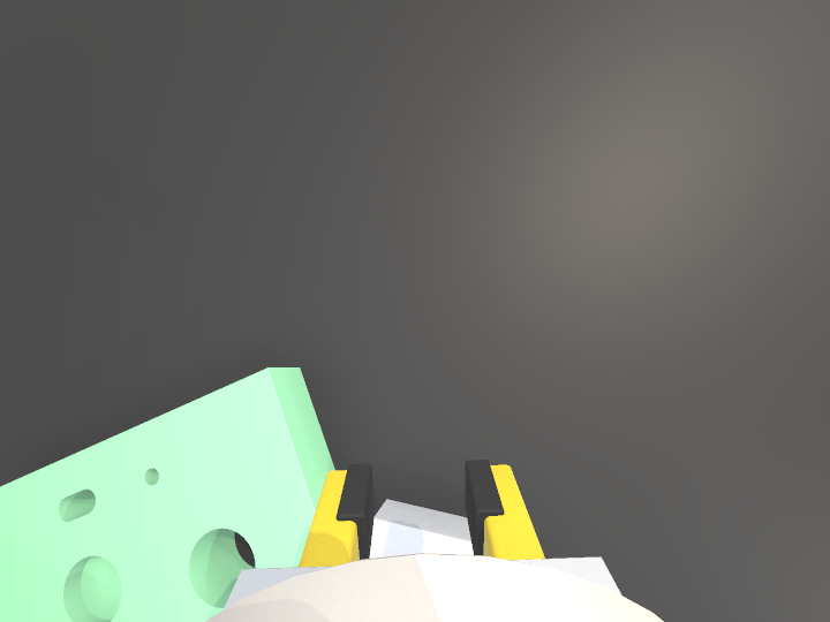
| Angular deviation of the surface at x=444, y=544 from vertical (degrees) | 90 |
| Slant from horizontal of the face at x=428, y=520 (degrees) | 90 |
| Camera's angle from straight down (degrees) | 12 |
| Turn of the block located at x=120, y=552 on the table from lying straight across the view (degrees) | 23 |
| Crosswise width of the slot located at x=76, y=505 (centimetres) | 1.4 |
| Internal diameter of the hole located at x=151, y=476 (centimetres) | 0.9 |
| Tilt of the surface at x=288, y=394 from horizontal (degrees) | 90 |
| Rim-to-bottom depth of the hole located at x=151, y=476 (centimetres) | 0.8 |
